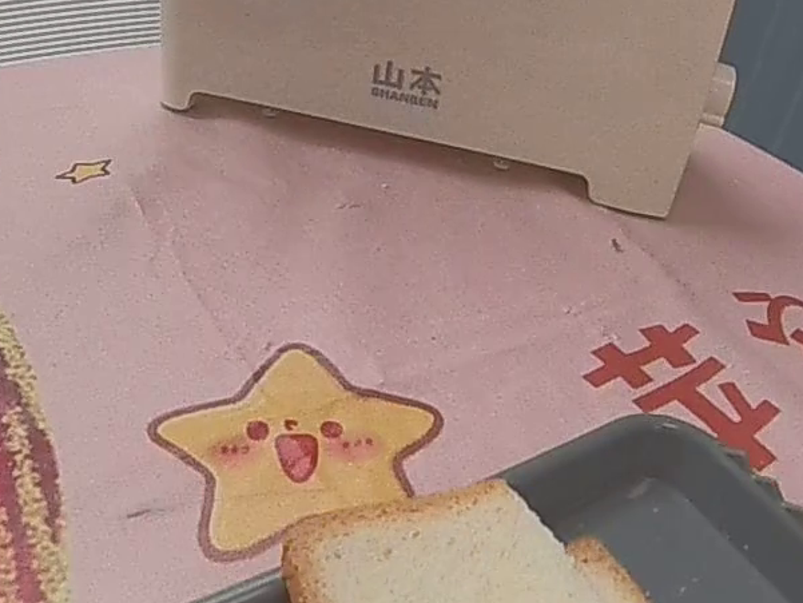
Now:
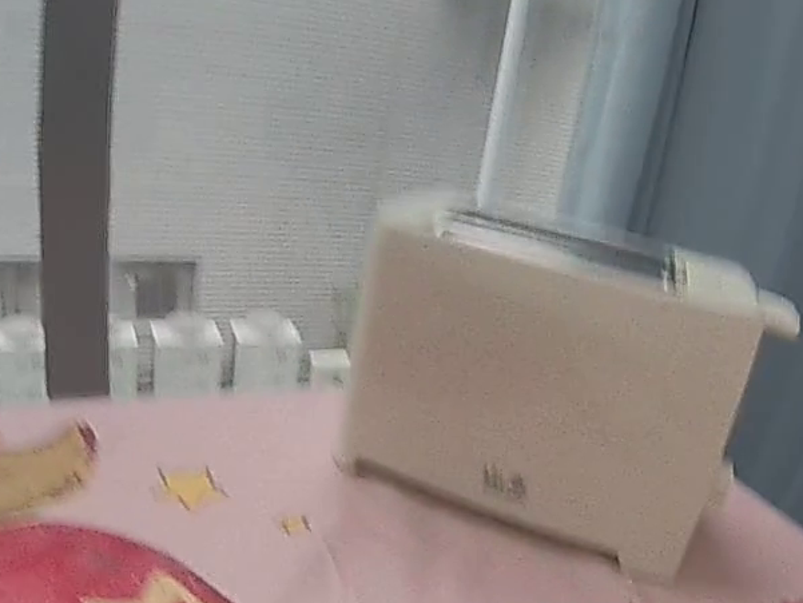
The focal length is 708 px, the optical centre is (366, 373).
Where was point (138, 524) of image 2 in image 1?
out of view
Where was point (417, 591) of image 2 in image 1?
[275, 236]
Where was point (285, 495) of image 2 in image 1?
[80, 148]
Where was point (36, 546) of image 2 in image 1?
out of view
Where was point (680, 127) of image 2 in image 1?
out of view
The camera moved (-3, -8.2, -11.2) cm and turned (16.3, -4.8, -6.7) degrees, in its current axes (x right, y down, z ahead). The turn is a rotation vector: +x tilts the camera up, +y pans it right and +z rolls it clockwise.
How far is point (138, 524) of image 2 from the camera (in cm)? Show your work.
In image 1: out of view, so can't triangulate
Estimated depth: about 31.9 cm
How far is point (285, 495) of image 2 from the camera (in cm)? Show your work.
In image 1: (80, 148)
Lens distortion: too large to triangulate
Estimated depth: about 36.1 cm
